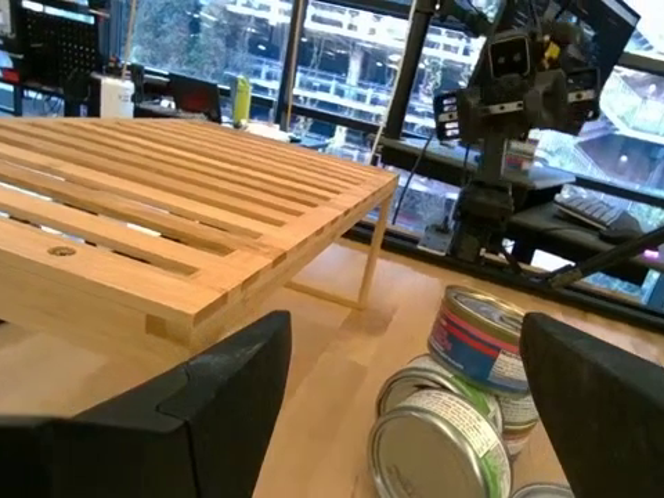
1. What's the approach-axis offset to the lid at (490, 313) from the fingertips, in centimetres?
Roughly 17.5 centimetres.
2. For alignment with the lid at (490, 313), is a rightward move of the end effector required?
Yes.
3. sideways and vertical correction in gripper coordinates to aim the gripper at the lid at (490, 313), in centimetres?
Right 7.3 centimetres, down 8.6 centimetres.
